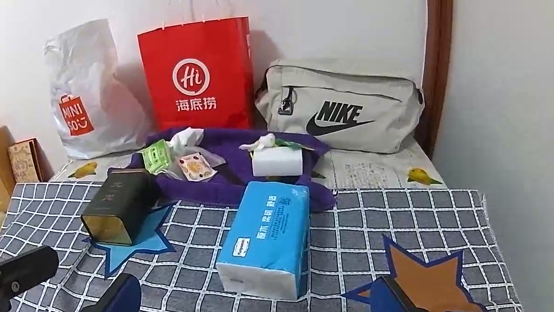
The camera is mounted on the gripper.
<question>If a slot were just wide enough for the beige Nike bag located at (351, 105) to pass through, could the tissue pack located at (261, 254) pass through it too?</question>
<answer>yes</answer>
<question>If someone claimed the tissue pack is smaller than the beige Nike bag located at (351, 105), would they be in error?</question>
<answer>no</answer>
